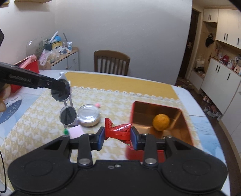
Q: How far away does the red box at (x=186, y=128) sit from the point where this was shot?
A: approximately 29.8 centimetres
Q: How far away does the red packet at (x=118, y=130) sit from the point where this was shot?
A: approximately 14.0 centimetres
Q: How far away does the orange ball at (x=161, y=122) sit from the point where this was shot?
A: approximately 31.8 centimetres
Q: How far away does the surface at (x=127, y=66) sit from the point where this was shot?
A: approximately 111.7 centimetres
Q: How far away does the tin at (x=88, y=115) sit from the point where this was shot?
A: approximately 34.1 centimetres
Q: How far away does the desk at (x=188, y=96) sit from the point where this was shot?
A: approximately 57.4 centimetres
